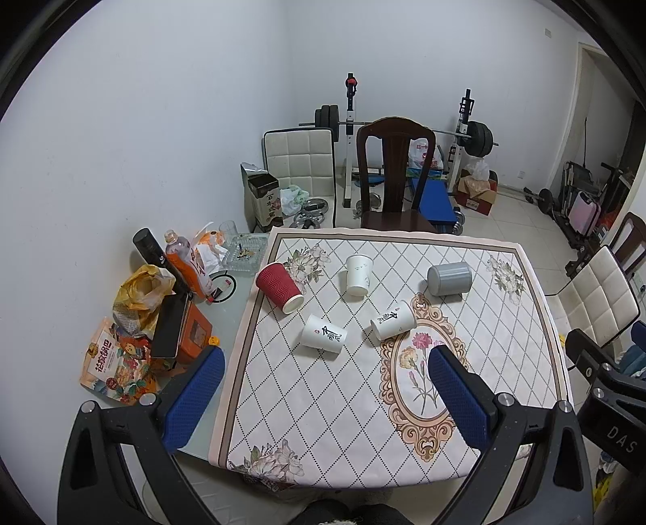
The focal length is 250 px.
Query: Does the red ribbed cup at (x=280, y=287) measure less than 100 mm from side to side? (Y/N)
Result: Y.
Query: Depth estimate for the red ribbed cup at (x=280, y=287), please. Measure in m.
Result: About 0.563 m.
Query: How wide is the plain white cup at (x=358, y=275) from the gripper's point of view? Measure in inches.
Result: About 2.3 in.
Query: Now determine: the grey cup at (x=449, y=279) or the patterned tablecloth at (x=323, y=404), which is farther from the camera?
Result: The grey cup.
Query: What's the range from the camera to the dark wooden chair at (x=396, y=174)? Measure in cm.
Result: About 117.9 cm.
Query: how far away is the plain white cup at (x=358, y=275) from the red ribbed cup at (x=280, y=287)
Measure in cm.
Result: About 18.6 cm.
